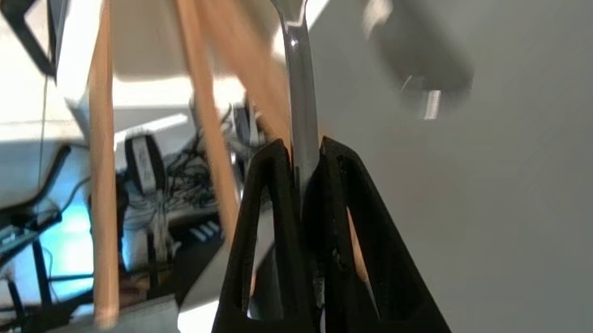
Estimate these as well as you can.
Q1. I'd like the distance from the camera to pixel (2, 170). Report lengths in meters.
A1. 1.111 m

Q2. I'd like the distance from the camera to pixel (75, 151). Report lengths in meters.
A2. 1.146 m

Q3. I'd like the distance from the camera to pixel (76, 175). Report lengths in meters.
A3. 1.227 m

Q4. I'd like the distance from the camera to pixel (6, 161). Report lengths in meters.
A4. 1.094 m

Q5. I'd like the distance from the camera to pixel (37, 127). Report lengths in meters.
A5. 1.033 m

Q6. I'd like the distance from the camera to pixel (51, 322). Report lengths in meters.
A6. 0.340 m

